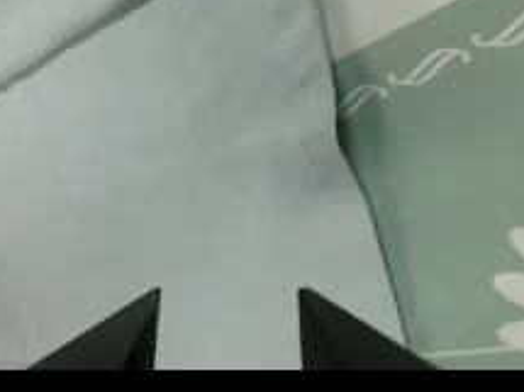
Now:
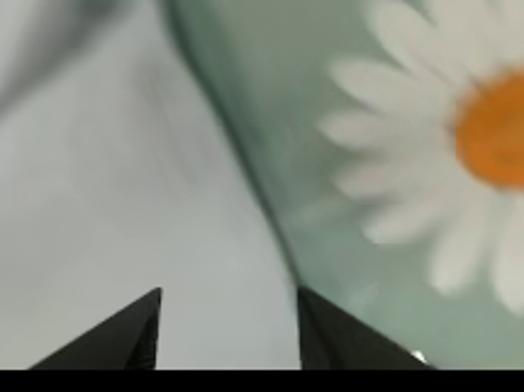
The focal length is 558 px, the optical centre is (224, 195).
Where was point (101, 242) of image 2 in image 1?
[213, 314]
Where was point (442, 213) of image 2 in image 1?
out of view
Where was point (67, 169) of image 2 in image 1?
[198, 243]
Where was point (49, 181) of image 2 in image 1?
[176, 249]
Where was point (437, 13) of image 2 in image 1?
out of view
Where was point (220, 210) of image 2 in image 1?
hidden
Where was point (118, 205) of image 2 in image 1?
[242, 287]
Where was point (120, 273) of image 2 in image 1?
[224, 347]
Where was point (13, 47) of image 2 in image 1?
[176, 129]
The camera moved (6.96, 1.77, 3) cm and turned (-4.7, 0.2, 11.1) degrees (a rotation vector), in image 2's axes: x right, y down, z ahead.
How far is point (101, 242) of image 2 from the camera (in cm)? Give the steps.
In image 1: (213, 314)
Lens distortion: small
With the camera's turn undone = (213, 314) rotated by (4.7, -0.2, -11.1) degrees = (230, 267)
Shift in x = 230 - 101 = 129 px
Pixels from centre = 230 - 224 = 6 px
Depth = (focal length · move right - pixels from centre · move ahead) / shift = (558 · 6.96 - 6 · 3) / 129 = (3883.68 - 18) / 129 = 3865.68 / 129 = 30.0 cm
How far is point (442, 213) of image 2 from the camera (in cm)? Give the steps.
In image 1: out of view, so can't triangulate
Depth by eye ≈ 18.5 cm
